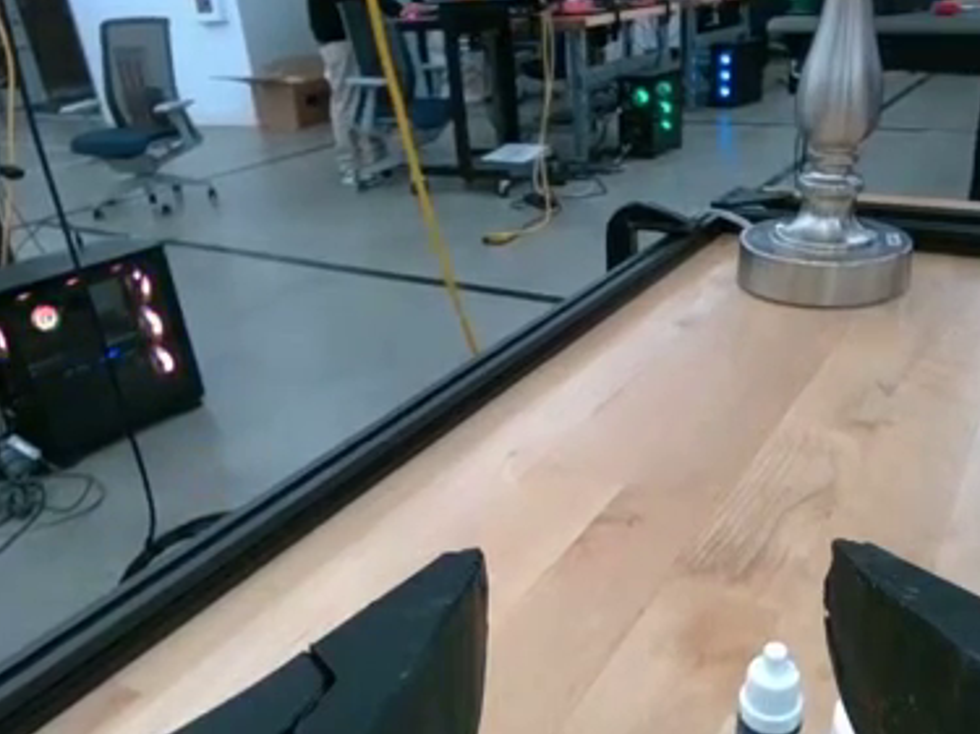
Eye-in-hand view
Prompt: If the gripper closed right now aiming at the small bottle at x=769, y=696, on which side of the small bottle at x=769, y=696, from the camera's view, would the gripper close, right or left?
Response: Left

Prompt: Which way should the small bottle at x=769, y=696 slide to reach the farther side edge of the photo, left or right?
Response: Left

